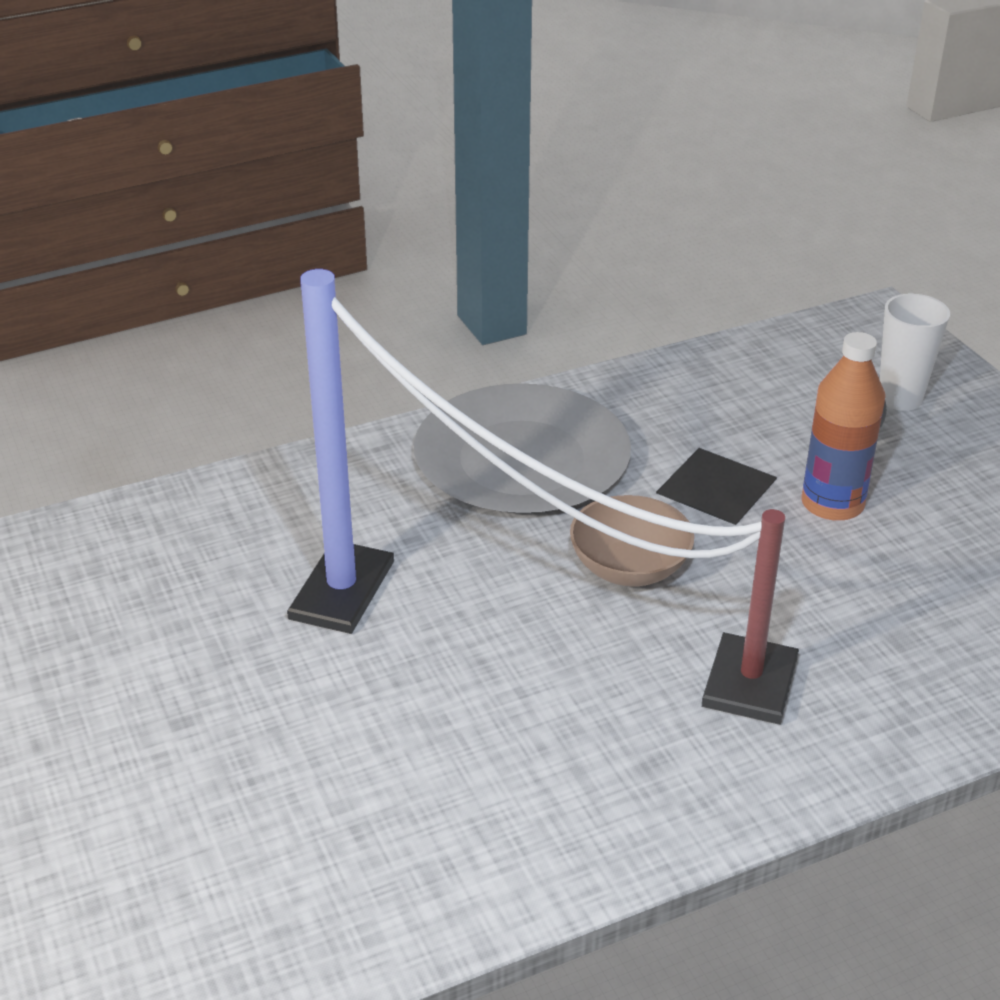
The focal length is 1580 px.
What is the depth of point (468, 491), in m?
1.581
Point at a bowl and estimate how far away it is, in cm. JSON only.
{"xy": [626, 557], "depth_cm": 151.5}
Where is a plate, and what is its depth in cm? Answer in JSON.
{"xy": [536, 431], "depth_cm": 167.6}
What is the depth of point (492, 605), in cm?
146.7
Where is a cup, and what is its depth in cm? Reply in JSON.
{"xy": [910, 347], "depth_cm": 165.7}
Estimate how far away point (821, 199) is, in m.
3.839
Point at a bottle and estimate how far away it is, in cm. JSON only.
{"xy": [844, 433], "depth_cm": 150.1}
